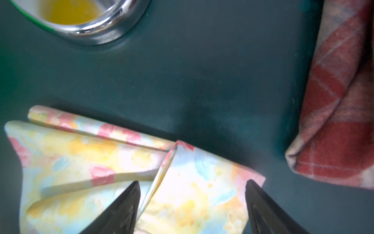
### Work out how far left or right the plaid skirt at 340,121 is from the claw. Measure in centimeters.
right by 12.8cm

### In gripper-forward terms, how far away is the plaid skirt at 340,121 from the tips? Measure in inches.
~1.4in

